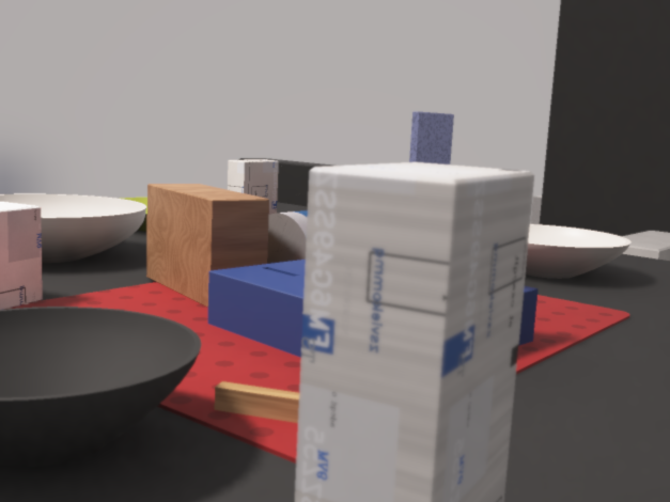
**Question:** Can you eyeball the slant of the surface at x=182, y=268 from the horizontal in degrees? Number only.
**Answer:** 90

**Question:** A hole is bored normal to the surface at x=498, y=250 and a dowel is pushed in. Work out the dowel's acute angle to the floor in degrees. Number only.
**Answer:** 0

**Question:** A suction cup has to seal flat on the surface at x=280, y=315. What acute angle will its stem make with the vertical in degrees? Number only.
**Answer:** 90

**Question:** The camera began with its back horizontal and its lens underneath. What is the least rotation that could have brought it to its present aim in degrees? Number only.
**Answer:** 80

